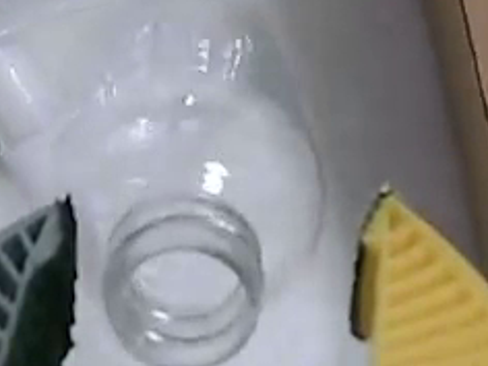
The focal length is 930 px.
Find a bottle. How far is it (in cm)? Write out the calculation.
Pixel: (174, 135)
Edges: (95, 18), (256, 319)
Span in the image = sqrt((256 - 95)^2 + (319 - 18)^2) = 341 px
Real span: about 8.6 cm
Depth = focal length * real span / span in the image = 930 * 8.6 / 341 = 23.5 cm
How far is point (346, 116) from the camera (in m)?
0.223
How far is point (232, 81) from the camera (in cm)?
22.2
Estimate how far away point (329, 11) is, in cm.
21.7
